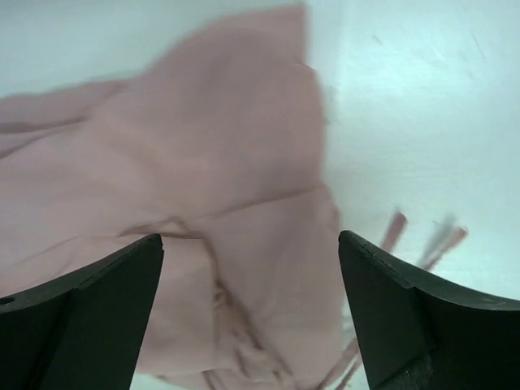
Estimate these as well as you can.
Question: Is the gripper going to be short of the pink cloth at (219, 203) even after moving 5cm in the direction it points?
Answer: Yes

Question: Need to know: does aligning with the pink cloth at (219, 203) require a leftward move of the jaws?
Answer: Yes

